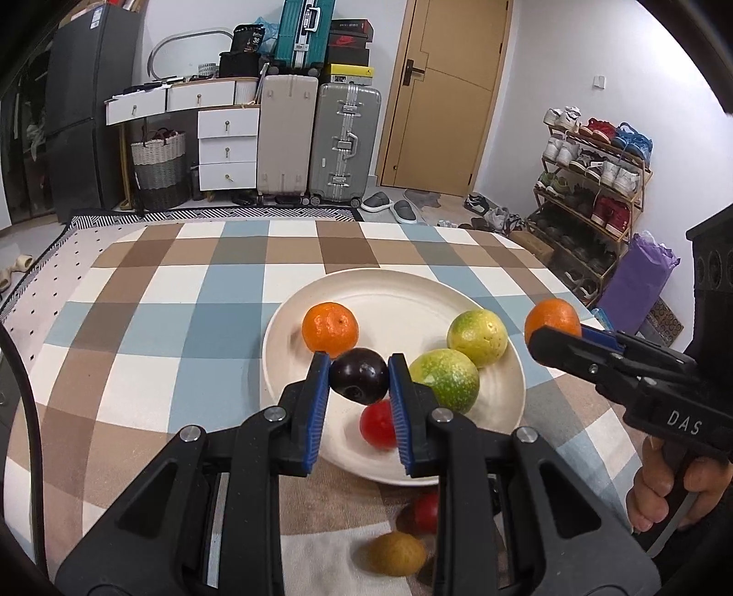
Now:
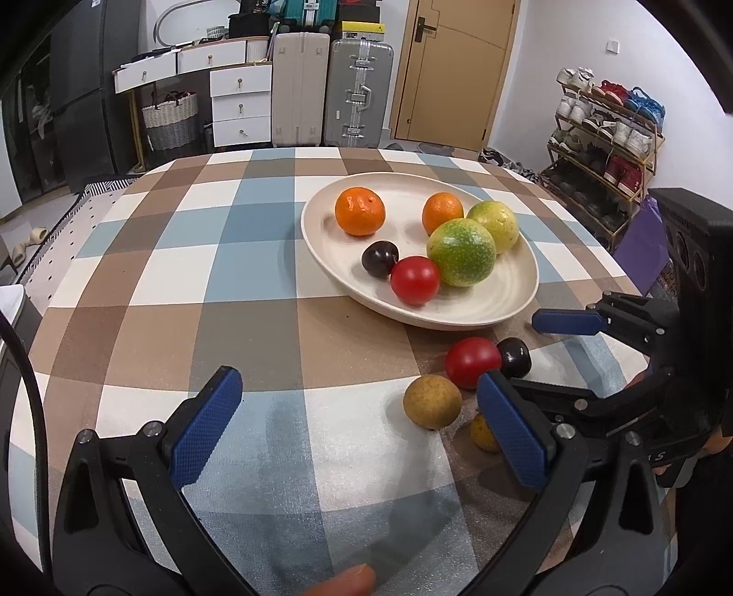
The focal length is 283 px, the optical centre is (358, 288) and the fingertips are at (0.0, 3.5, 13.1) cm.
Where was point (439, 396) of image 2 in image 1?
[402, 559]
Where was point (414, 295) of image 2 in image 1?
[383, 442]
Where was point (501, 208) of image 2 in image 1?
[489, 322]
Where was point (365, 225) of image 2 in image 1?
[335, 350]
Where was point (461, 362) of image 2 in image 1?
[429, 513]
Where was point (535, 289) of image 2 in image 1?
[521, 410]
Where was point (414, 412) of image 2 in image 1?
[379, 567]
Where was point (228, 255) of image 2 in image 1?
[191, 373]
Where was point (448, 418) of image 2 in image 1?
[412, 571]
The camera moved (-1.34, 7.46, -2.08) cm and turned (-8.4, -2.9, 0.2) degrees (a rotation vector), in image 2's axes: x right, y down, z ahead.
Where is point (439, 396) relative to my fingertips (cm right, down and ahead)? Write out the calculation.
In image 1: (402, 559)
Lens distortion: too large to triangulate
Estimated depth ≈ 14.2 cm
Right of the camera ≈ 4.4 cm
Down from the camera ≈ 5.9 cm
Offset = (right, down, depth) - fingertips = (4.4, 5.9, 14.2) - (0.0, 3.5, 13.1) = (4.4, 2.4, 1.1) cm
Between the fingers? no
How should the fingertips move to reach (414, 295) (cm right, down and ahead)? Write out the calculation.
In image 1: (383, 442)
Lens distortion: too large to triangulate
Estimated depth ≈ 20.4 cm
Right of the camera = (x - centre x) × depth / focal length = (414 - 358) × 20.4 / 283 = 4.0 cm
Down from the camera = (y - centre y) × depth / focal length = (295 - 288) × 20.4 / 283 = 0.5 cm
Offset = (right, down, depth) - fingertips = (4.0, 0.5, 20.4) - (0.0, 3.5, 13.1) = (4.0, -3.0, 7.3) cm
Between the fingers? no
